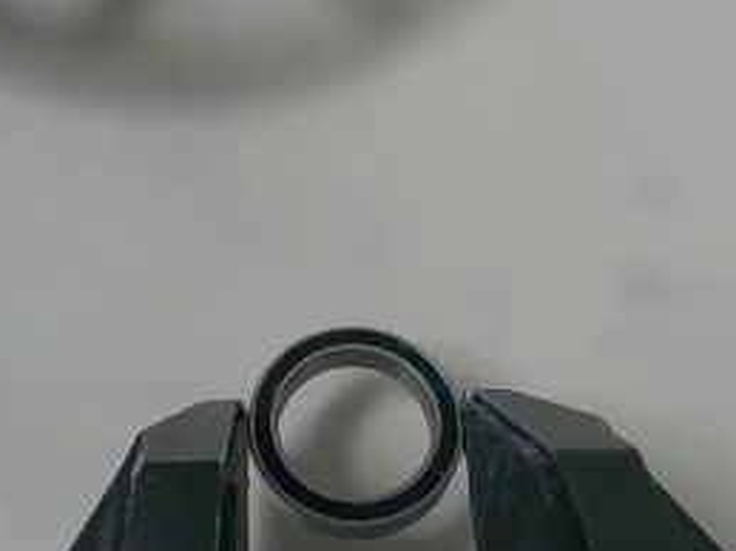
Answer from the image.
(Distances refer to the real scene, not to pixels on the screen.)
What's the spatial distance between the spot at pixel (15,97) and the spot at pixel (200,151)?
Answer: 2.6 cm
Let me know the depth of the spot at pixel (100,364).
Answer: 11.9 cm
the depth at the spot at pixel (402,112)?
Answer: 14.3 cm
